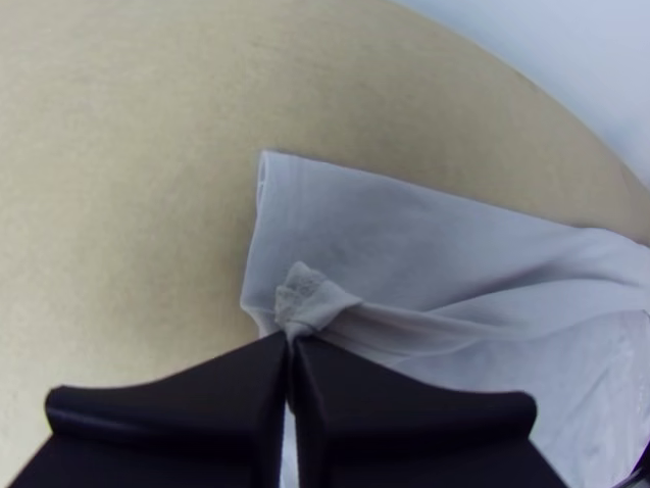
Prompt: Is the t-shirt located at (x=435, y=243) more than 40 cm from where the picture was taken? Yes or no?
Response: no

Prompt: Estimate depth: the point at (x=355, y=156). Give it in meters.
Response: The depth is 0.194 m.

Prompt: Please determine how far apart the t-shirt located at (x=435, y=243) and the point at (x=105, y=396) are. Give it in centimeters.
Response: It's about 17.9 cm.

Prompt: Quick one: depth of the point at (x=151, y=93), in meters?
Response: Close to 0.158 m.

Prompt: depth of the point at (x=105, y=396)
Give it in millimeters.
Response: It's 38 mm away.

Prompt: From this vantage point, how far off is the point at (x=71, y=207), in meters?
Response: Somewhere near 0.127 m.

